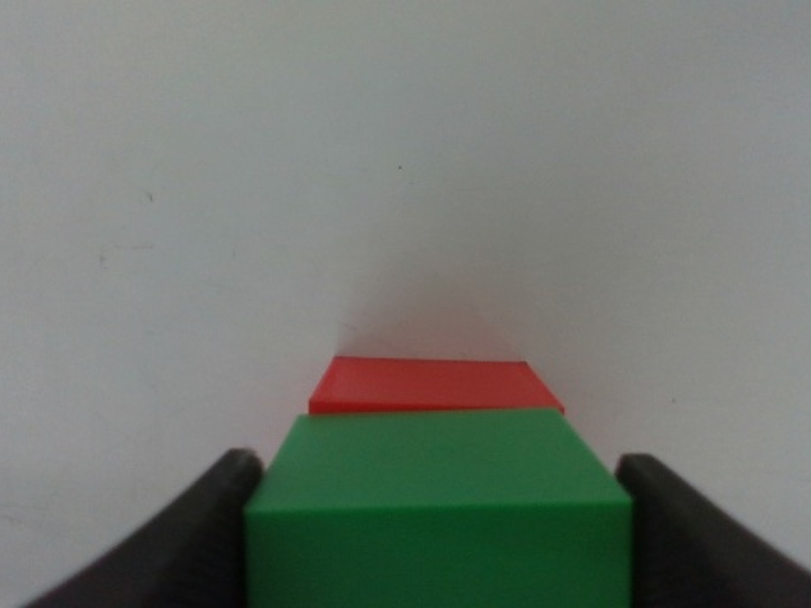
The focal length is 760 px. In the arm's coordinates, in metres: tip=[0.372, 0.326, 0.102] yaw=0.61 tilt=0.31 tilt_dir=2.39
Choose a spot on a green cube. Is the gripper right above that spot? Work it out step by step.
Green cube: at (435, 509)
Going straight down, the gripper lands at: (438, 507)
Error right in the image ≈ 0.000 m
Error up in the image ≈ 0.005 m
Image right, in the arm's axes = (cos(yaw), sin(yaw)) = (cos(0.61), sin(0.61)) = (0.820, 0.573)
Image up, in the arm's axes = (-sin(yaw), cos(yaw)) = (-0.573, 0.820)
Move = error right * image right + error up * image up = 0.000 * (0.820, 0.573) + 0.005 * (-0.573, 0.820) = (-0.003, 0.004) m
Target = tip + move = (0.372, 0.326) + (-0.003, 0.004) = (0.369, 0.330) m
Distance to move = sqrt((-0.003)^2 + 0.004^2) = 0.005 m
Lined up (within 0.02 m)? 0.005 < 0.02, so yes
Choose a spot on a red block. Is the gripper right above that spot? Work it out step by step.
Red block: at (367, 385)
Going straight down, the gripper lands at: (438, 507)
Error right in the image ≈ -0.017 m
Error up in the image ≈ 0.011 m
Image right, in the arm's axes = (cos(yaw), sin(yaw)) = (cos(0.61), sin(0.61)) = (0.820, 0.573)
Image up, in the arm's axes = (-sin(yaw), cos(yaw)) = (-0.573, 0.820)
Move = error right * image right + error up * image up = -0.017 * (0.820, 0.573) + 0.011 * (-0.573, 0.820) = (-0.020, -0.001) m
Target = tip + move = (0.372, 0.326) + (-0.020, -0.001) = (0.352, 0.325) m
Distance to move = sqrt((-0.020)^2 + (-0.001)^2) = 0.02002 m
Lined up (within 0.02 m)? 0.02002 >= 0.02, so no
